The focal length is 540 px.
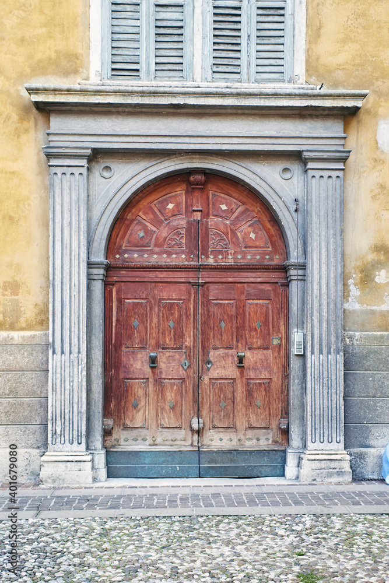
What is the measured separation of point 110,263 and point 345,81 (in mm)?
3457

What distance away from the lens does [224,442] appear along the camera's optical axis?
629 centimetres

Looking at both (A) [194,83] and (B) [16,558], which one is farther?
(A) [194,83]

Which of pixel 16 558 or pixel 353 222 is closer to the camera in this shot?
pixel 16 558

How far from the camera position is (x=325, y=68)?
6.21m

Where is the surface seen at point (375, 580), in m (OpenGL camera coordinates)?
(1.28, -2.05, -3.79)

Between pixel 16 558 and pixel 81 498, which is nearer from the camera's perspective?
pixel 16 558

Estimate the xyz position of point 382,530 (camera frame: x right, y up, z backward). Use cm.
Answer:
(164, -209, -468)

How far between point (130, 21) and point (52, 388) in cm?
427

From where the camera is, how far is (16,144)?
6094 mm

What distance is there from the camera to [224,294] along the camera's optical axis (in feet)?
20.9

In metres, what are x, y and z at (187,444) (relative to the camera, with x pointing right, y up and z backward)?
(-0.08, -1.79, -6.27)

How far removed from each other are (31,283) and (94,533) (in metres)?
2.82

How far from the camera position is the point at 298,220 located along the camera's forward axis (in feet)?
20.5

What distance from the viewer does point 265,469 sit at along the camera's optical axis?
623cm

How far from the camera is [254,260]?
6.39 m

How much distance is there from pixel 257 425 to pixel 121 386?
167 cm

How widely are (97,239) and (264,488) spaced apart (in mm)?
3311

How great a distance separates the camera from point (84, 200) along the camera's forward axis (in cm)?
603

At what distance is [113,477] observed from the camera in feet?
20.2

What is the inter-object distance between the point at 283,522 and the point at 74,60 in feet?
17.5
